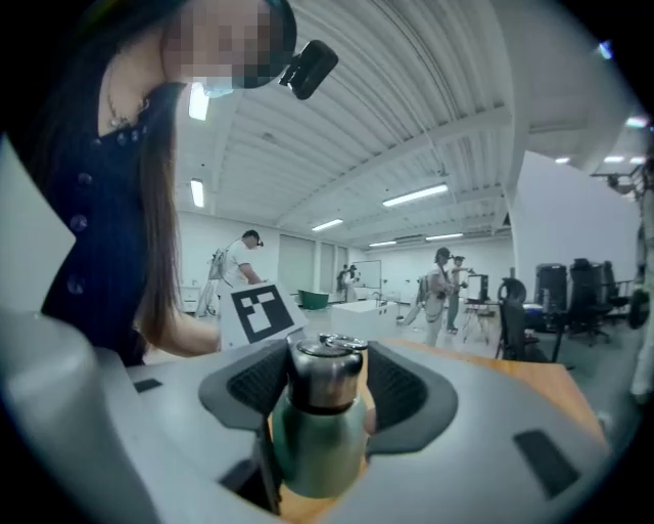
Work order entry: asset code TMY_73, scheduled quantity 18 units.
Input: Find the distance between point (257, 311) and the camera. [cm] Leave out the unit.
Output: 12
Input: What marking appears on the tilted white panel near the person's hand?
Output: A black-and-white square fiducial-style pattern
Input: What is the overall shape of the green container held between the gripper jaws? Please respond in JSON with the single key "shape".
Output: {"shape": "cylindrical"}
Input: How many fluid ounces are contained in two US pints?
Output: Two US pints contain 32 US fluid ounces.
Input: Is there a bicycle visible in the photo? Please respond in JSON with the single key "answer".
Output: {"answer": "no"}
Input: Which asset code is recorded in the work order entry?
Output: TMY_73
